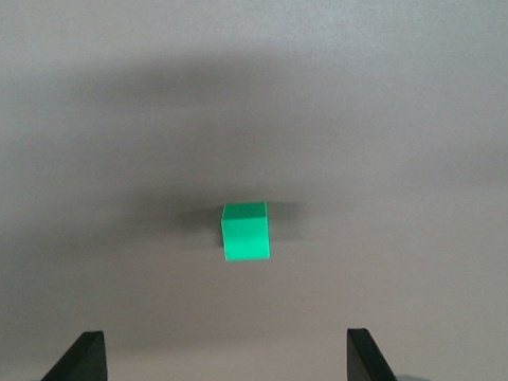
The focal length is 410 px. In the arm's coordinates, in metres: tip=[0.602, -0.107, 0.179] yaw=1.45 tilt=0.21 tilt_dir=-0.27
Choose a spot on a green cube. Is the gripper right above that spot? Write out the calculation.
Green cube: at (243, 220)
Where the gripper would land: (246, 187)
Error right in the picture: about -0.001 m
Error up in the picture: about -0.016 m
Picture right, in the arm's axes = (cos(yaw), sin(yaw)) = (cos(1.45), sin(1.45)) = (0.121, 0.993)
Picture up, in the arm's axes = (-sin(yaw), cos(yaw)) = (-0.993, 0.121)
Move = error right * picture right + error up * picture up = -0.001 * (0.121, 0.993) + (-0.016) * (-0.993, 0.121) = (0.016, -0.003) m
Target = tip + move = (0.602, -0.107) + (0.016, -0.003) = (0.618, -0.110) m
Distance to move = sqrt(0.016^2 + (-0.003)^2) = 0.016 m
Lined up (within 0.02 m)? 0.016 < 0.02, so yes
